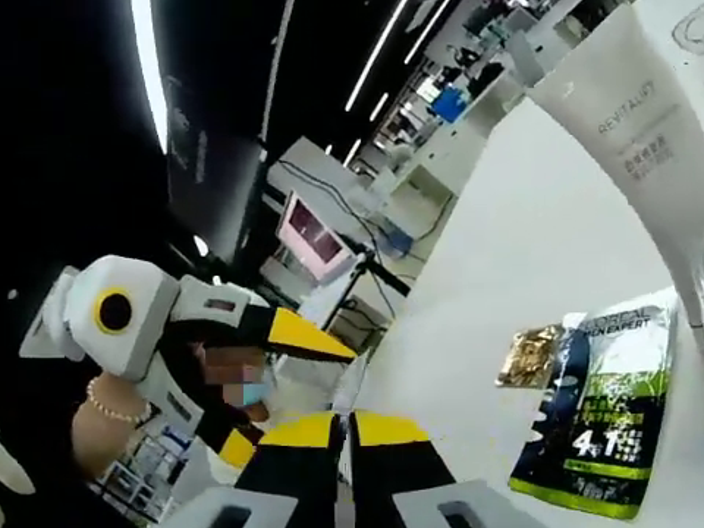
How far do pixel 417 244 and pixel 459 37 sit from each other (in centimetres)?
361.6

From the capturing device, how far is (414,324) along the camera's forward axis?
22.49 inches

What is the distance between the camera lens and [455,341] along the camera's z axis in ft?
1.33

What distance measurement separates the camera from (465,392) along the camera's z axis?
30.8 cm

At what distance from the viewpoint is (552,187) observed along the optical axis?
1.334ft

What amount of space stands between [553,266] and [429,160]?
2.85 m

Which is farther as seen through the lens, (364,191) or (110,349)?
(364,191)

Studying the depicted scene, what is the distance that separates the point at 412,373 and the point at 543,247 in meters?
0.26

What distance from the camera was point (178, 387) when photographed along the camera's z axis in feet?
0.53

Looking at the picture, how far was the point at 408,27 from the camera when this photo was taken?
4.19m

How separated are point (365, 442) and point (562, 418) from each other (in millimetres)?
185

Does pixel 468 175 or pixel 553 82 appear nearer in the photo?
pixel 553 82

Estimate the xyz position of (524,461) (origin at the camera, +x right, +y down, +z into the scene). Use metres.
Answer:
(0.133, 0.148, 0.174)

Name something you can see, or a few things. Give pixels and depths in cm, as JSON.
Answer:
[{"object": "gold sachet", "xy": [533, 357], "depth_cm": 24.9}]

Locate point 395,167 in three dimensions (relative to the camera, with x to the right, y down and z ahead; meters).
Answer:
(0.628, -1.392, 4.325)

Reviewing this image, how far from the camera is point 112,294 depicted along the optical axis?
0.457ft

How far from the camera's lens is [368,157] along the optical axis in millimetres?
5515

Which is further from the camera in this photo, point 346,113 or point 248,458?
point 346,113
